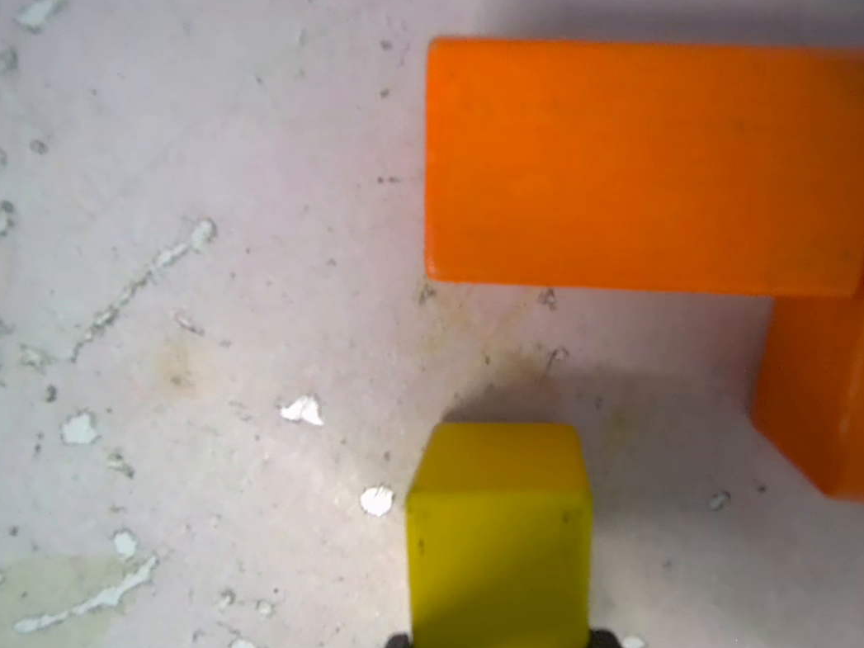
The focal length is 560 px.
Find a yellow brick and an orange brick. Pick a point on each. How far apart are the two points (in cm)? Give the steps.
Yellow brick: pixel (499, 497), depth ≈ 8.2 cm
Orange brick: pixel (625, 167), depth ≈ 7.6 cm
Gap in the image plane ≈ 4.7 cm
Depth gap = 8.2 - 7.6 = 0.6 cm
Distance = √(gap in the image plane² + depth gap²) = √(4.7² + 0.6²) = 4.7 cm
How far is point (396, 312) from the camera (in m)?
0.11
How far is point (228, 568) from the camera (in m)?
0.12
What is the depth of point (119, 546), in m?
0.12
